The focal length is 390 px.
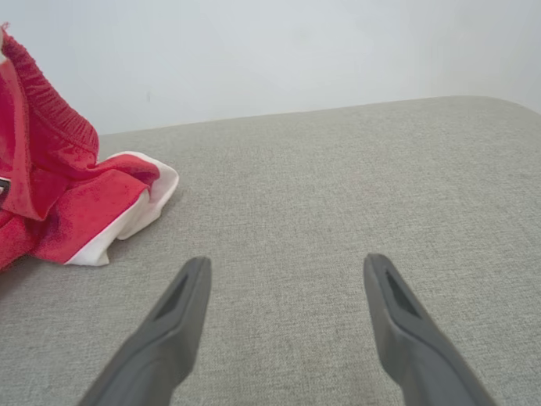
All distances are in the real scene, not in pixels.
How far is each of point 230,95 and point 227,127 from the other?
0.707 ft

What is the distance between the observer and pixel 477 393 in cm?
6.2

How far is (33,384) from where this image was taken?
0.588 feet

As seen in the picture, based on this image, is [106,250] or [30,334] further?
[106,250]

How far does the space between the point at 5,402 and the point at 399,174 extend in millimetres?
279

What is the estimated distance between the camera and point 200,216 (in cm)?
27.3

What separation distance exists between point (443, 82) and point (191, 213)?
0.528 m

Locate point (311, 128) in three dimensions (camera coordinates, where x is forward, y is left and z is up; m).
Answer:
(0.400, -0.043, 0.074)

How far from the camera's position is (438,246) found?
0.223m

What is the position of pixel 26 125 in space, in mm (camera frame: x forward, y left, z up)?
(209, 122, 38)

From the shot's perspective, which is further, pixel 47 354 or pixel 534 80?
pixel 534 80

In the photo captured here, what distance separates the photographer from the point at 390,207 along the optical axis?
25.9 cm

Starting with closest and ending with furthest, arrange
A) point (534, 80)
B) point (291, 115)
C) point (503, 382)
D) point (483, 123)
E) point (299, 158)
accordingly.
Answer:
point (503, 382) → point (299, 158) → point (483, 123) → point (291, 115) → point (534, 80)

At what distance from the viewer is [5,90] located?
0.204 m

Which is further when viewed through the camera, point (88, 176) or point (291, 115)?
point (291, 115)

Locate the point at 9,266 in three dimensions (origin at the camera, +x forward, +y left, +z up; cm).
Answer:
(24.9, 16.3, -4.0)

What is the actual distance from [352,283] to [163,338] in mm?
143

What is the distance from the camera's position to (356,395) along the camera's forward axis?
156mm

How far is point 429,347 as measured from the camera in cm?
7.4

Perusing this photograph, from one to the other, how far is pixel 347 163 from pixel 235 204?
102mm

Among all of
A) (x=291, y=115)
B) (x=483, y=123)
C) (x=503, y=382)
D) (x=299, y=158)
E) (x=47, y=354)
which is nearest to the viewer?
(x=503, y=382)

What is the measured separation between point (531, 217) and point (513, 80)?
0.497m

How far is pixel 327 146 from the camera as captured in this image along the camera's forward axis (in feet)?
1.160
